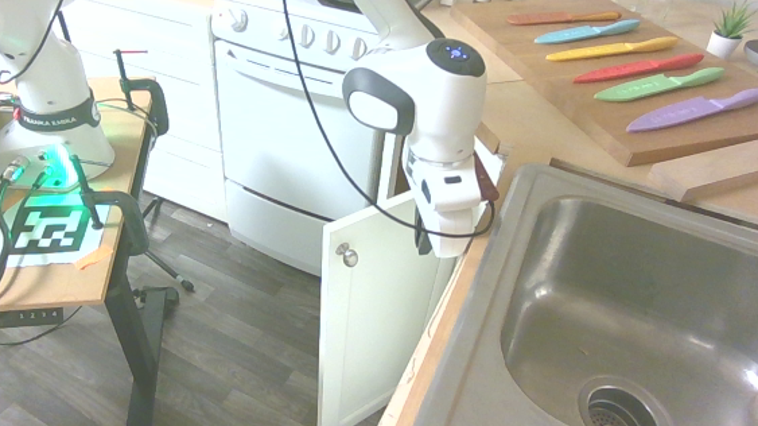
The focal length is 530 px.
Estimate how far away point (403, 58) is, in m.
0.623
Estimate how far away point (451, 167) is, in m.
0.661
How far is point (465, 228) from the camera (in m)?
0.663
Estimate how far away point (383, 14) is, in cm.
70.7
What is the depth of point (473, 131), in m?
0.635
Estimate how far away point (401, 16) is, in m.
0.703
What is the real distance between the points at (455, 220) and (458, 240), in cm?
3.1
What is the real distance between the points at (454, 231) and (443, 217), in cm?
2.4
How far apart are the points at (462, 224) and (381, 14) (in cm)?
29.7
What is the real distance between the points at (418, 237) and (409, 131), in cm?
22.3
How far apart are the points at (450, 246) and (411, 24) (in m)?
0.294
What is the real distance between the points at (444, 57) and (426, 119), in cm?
7.7
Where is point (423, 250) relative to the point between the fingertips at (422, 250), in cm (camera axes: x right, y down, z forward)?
-0.1, -0.2, -1.8
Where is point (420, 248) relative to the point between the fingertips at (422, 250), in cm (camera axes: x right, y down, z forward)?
-0.6, -0.5, -2.2
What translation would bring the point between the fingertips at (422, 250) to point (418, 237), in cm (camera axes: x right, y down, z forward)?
-1.1, -2.2, -2.6
